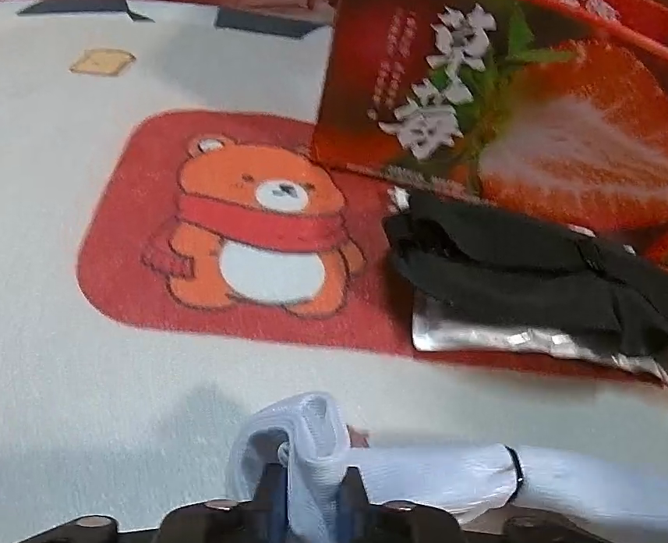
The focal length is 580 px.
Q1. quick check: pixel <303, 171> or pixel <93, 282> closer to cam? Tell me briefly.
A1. Looks like pixel <93, 282>.

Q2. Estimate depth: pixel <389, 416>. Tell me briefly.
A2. Estimated at 8.3 inches.

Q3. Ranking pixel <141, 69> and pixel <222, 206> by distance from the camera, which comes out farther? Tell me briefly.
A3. Probably pixel <141, 69>.

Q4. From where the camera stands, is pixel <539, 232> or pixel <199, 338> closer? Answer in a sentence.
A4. I'd say pixel <199, 338>.

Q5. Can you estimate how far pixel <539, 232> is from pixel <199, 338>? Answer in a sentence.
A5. It comes to 6.3 inches.

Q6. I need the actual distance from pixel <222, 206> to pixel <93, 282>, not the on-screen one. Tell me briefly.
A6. About 3.1 inches apart.

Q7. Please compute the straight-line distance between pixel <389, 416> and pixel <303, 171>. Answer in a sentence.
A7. I'd say 6.1 inches.

